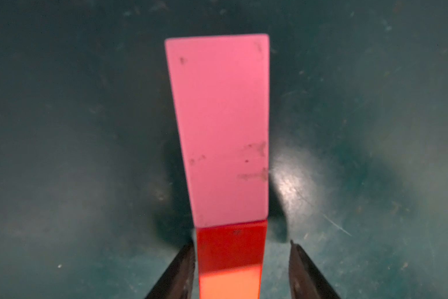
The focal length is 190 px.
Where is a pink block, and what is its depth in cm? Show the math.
Location: (214, 168)
Opposite edges: (179, 133), (268, 127)
Apparent span = sqrt((268 - 179)^2 + (133 - 127)^2) = 89 px
Actual span: about 2.7 cm
Depth = focal length * actual span / apparent span = 190 * 2.7 / 89 = 5.8 cm
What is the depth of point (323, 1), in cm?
6.2
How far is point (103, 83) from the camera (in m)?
0.06
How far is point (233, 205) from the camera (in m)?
0.07
